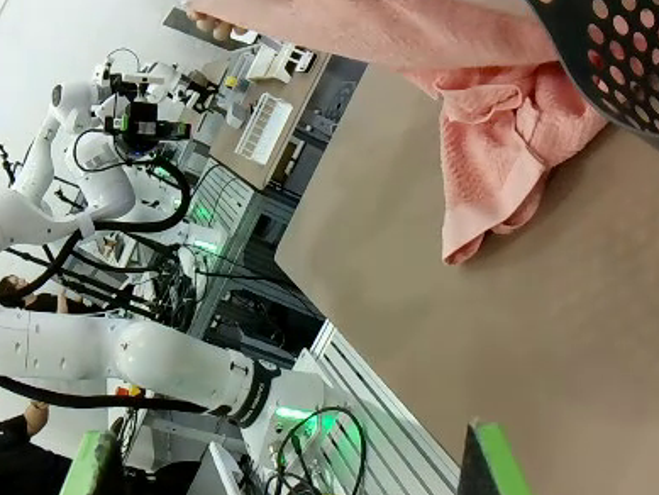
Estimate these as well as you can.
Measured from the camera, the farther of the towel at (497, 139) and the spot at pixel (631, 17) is the towel at (497, 139).
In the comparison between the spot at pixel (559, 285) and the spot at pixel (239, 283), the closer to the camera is the spot at pixel (559, 285).
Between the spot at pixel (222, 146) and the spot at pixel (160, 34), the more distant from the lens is the spot at pixel (160, 34).
